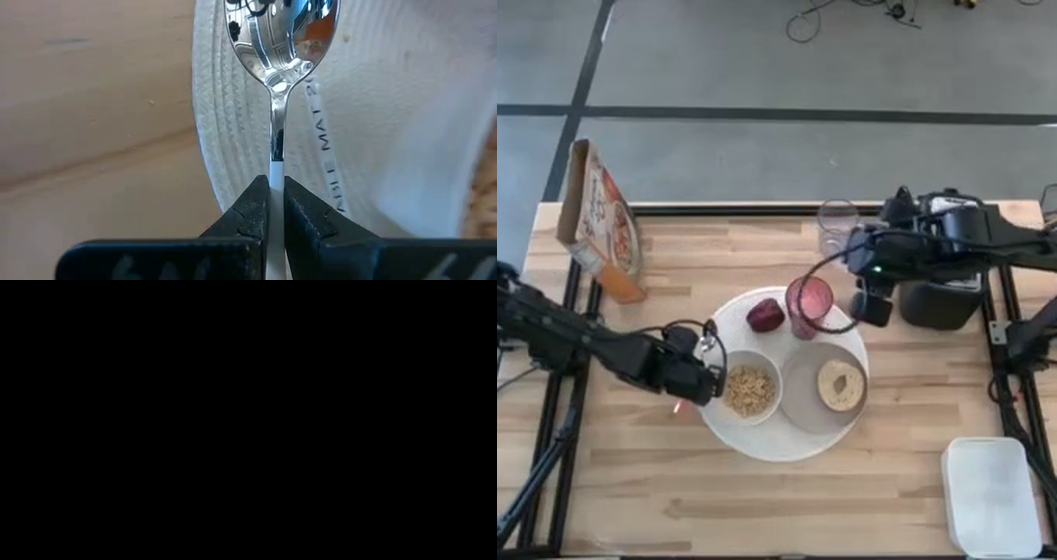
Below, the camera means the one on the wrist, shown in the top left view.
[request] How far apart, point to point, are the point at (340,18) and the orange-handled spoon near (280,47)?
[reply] 6.5 cm
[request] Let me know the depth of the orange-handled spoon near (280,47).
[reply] 9.4 cm
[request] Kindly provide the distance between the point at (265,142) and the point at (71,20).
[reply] 10.4 cm
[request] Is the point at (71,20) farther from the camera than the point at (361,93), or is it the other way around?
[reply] the point at (361,93)
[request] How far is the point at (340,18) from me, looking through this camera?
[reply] 13.7 cm
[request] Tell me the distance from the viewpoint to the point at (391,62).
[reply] 14.3 cm
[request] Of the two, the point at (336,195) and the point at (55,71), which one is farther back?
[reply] the point at (336,195)
